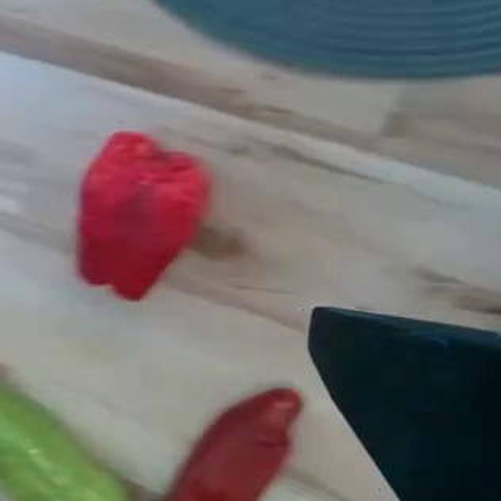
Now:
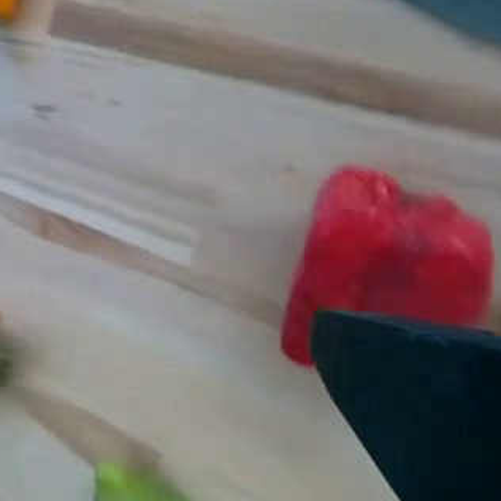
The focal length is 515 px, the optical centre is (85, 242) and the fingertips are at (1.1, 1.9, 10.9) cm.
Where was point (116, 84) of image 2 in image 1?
out of view
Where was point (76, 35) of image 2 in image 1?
out of view
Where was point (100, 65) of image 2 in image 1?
out of view
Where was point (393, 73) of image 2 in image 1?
[154, 60]
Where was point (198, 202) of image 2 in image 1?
[21, 163]
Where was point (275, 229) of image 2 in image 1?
[74, 181]
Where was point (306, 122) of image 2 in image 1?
[96, 97]
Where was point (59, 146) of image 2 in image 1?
out of view
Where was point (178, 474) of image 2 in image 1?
[23, 382]
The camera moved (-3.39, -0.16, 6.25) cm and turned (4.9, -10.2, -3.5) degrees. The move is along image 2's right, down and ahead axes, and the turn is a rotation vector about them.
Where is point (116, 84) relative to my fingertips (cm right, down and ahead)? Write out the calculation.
Match in image 1: out of view, so can't triangulate
Depth ≈ 25.7 cm
Right of the camera = (x − centre x) × depth / focal length = (116 − 85) × 25.7 / 515 = 1.5 cm
Down from the camera = (y − centre y) × depth / focal length = (84 − 242) × 25.7 / 515 = -7.9 cm
From the fingertips = (right, down, depth) − fingertips = (1.5, -7.9, 25.7) − (1.1, 1.9, 10.9) = (0.4, -9.8, 14.8) cm
If I closed now, would that point be between the fingertips? no
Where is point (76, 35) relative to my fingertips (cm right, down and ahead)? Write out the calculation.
Match in image 1: out of view, so can't triangulate
Depth ≈ 26.6 cm
Right of the camera = (x − centre x) × depth / focal length = (76 − 85) × 26.6 / 515 = -0.5 cm
Down from the camera = (y − centre y) × depth / focal length = (35 − 242) × 26.6 / 515 = -10.7 cm
From the fingertips = (right, down, depth) − fingertips = (-0.5, -10.7, 26.6) − (1.1, 1.9, 10.9) = (-1.6, -12.6, 15.7) cm
If I closed now, would that point be between the fingertips? no
